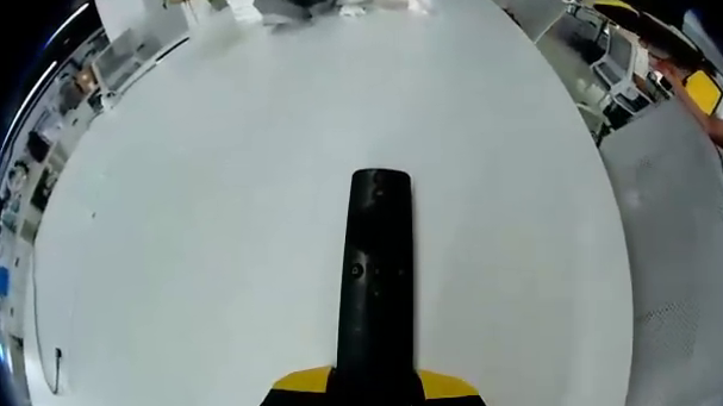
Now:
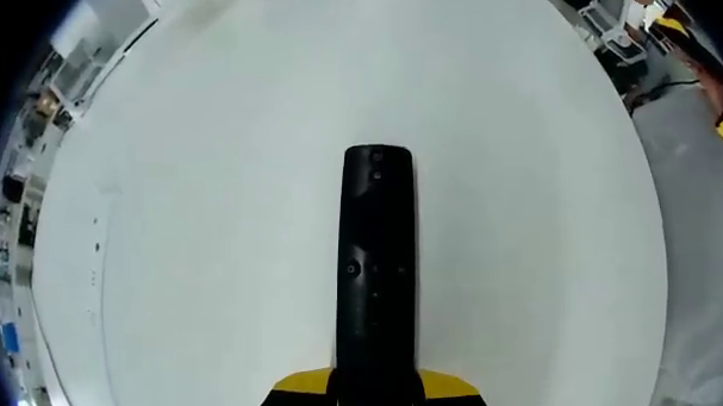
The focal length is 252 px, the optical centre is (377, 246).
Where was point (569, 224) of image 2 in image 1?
[458, 244]
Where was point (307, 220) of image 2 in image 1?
[215, 215]
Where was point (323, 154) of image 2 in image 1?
[241, 170]
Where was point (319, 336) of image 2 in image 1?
[198, 300]
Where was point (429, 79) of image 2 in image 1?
[344, 112]
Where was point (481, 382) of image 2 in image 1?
hidden
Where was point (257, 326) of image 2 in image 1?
[167, 286]
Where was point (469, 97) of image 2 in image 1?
[375, 125]
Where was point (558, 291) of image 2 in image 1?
[426, 312]
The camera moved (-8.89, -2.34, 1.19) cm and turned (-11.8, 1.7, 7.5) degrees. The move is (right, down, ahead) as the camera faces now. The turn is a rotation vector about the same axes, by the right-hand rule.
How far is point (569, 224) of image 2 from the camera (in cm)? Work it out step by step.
Match in image 1: (458, 244)
Lens distortion: too large to triangulate
Depth ≈ 13.6 cm
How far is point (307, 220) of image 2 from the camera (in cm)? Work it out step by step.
Match in image 1: (215, 215)
Lens distortion: too large to triangulate
Depth ≈ 13.4 cm
